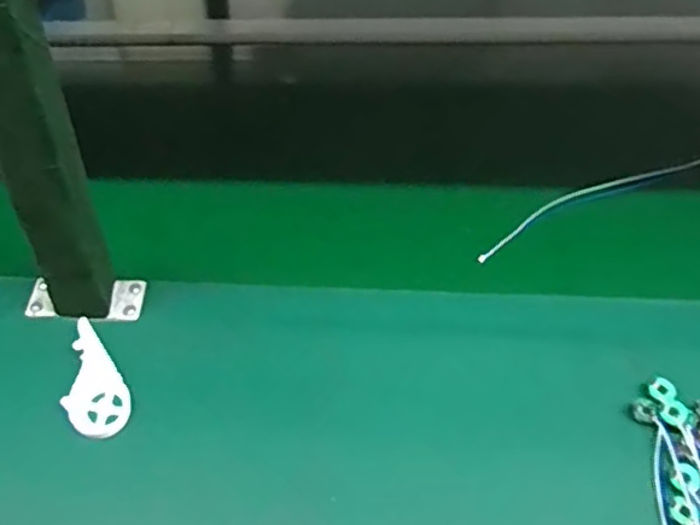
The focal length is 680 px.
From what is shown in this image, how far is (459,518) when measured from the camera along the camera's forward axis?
19.34 inches

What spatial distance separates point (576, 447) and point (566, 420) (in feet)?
0.06

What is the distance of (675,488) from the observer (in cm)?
52.0

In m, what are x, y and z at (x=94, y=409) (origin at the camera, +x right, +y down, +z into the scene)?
(-0.196, 0.111, 0.513)

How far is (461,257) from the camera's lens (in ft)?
2.14

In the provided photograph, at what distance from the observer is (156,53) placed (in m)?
1.35

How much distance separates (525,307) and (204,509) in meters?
0.30

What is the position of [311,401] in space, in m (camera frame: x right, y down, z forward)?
(-0.033, 0.102, 0.534)

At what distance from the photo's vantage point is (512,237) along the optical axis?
672mm

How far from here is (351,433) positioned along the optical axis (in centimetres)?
52.1

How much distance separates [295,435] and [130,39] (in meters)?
0.59

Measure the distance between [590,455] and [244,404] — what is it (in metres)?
0.24

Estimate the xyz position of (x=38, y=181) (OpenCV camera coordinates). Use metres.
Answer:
(-0.214, -0.054, 0.434)

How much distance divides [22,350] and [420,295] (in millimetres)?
335

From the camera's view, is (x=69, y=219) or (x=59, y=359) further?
(x=59, y=359)

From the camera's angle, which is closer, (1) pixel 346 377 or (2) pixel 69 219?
(2) pixel 69 219

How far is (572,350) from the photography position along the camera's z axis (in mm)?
573

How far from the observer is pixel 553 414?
21.23 inches

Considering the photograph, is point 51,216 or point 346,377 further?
point 346,377

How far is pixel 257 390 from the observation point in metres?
0.54

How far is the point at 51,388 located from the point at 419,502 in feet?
0.92
